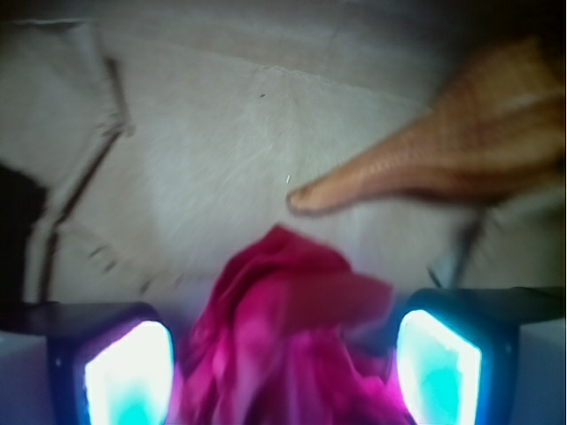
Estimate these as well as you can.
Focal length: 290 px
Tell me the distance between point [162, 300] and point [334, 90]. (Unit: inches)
2.8
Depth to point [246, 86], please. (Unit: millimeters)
79
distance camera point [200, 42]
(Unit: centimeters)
8.0
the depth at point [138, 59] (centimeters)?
8.0
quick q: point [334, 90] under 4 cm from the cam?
no
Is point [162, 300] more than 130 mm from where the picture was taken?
no
